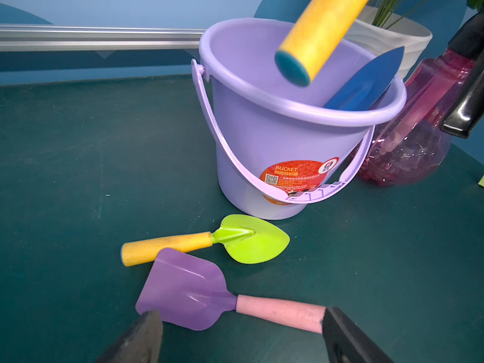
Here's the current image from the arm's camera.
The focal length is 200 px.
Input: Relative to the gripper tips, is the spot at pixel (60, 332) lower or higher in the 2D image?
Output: lower
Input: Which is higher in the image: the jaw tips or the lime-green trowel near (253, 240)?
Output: the lime-green trowel near (253, 240)
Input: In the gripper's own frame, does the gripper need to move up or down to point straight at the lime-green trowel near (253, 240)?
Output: down
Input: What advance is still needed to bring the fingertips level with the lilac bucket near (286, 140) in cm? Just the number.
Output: 10.8
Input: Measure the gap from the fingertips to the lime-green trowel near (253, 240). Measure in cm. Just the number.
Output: 15.5
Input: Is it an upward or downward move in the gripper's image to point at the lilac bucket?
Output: up
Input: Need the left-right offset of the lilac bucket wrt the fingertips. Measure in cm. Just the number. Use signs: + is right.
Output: +3.6
